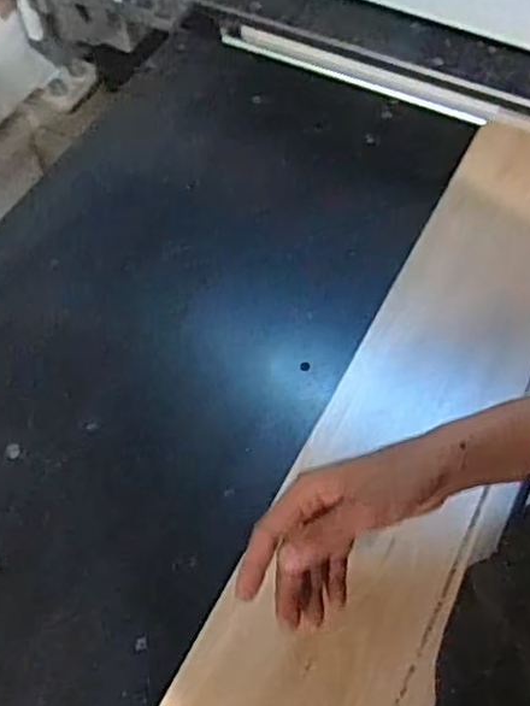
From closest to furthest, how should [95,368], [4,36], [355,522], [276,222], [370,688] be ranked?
[355,522], [370,688], [95,368], [276,222], [4,36]

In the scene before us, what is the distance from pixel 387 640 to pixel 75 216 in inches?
20.81

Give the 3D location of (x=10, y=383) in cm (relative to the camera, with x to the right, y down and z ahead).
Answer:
(-23.6, 2.9, 72.3)

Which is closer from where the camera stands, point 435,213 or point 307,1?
point 435,213

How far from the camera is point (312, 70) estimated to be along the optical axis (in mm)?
967

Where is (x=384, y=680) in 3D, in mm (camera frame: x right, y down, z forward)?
(87, 237, 533)

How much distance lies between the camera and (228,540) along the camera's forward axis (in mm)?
619

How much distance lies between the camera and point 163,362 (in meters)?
0.73

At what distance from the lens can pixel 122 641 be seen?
58.8 cm

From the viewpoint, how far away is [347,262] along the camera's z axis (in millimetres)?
790

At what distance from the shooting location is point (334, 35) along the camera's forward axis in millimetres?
981

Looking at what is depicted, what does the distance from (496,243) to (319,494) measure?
0.39m

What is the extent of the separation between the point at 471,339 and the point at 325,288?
0.524 feet

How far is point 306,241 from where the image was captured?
0.81 m

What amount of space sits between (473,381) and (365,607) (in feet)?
0.75

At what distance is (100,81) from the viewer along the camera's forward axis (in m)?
1.26

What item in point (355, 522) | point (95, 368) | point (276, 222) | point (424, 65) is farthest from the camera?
point (424, 65)

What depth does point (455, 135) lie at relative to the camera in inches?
34.64

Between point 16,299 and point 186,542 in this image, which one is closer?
point 186,542

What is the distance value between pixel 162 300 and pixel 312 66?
0.40m

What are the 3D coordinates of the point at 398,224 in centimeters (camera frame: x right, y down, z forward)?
(14.1, -13.5, 81.4)

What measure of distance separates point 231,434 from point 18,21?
0.75m

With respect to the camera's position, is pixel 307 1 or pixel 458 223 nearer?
pixel 458 223
